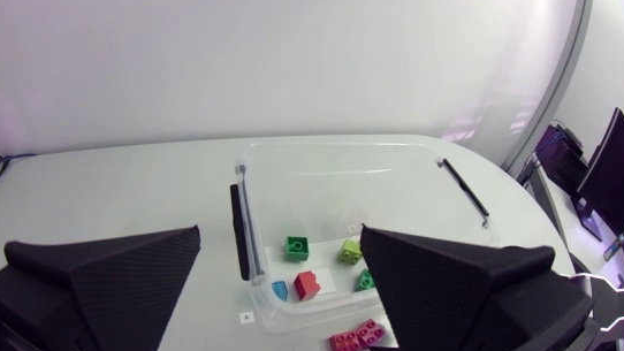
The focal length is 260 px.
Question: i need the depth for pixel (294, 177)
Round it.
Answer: 31 centimeters

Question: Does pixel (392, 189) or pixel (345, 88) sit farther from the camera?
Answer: Pixel (345, 88)

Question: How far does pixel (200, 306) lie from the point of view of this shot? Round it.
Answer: 29 centimeters

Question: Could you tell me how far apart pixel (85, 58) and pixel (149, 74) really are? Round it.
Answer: 14 centimeters

